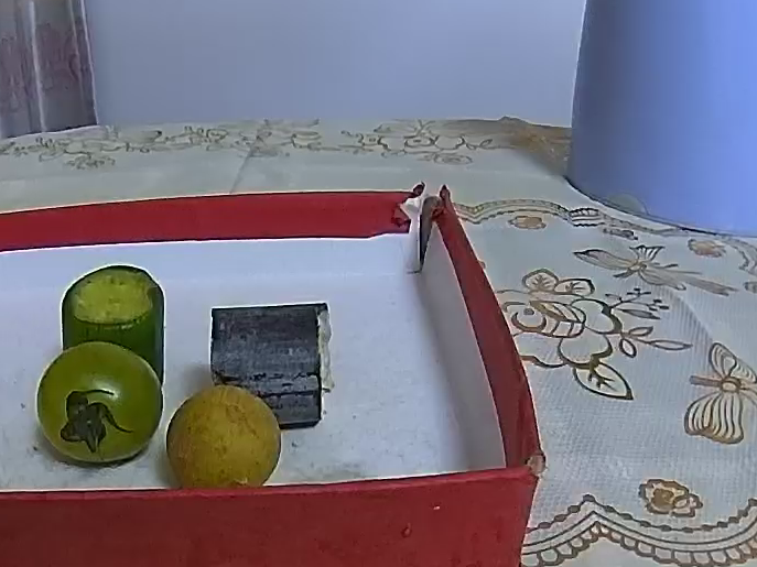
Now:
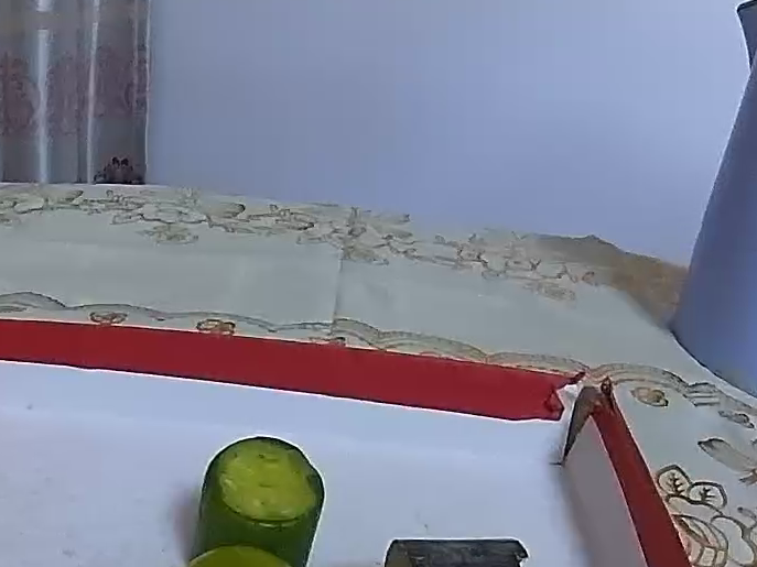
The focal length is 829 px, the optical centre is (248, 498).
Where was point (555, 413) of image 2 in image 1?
[403, 226]
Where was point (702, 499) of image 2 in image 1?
[568, 290]
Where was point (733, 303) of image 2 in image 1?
[610, 136]
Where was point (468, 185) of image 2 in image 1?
[404, 101]
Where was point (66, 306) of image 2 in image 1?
out of view
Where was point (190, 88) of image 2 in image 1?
[129, 51]
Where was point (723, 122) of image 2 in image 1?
hidden
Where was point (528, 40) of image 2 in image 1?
out of view
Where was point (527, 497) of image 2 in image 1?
[381, 297]
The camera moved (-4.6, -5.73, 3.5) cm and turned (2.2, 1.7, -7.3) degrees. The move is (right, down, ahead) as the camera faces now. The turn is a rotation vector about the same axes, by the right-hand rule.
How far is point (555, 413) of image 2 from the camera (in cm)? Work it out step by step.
In image 1: (403, 226)
Lens distortion: too large to triangulate
Depth by eye ≈ 28.4 cm
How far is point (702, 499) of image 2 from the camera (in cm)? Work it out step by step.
In image 1: (568, 290)
Lens distortion: too large to triangulate
Depth by eye ≈ 29.1 cm
